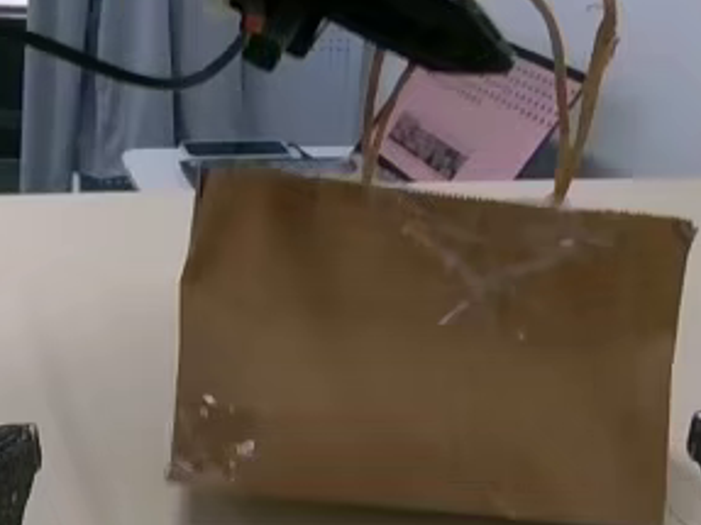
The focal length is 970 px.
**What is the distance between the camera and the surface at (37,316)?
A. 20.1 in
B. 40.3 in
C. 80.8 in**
A

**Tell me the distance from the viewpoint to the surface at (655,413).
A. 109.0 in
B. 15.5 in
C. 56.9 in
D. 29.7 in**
B

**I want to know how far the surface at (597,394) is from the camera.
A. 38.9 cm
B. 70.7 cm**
A

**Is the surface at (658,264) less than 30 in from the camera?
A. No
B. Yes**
B

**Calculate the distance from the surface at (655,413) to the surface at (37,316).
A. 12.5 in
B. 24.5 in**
A

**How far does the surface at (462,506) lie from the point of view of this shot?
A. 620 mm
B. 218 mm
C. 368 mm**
C

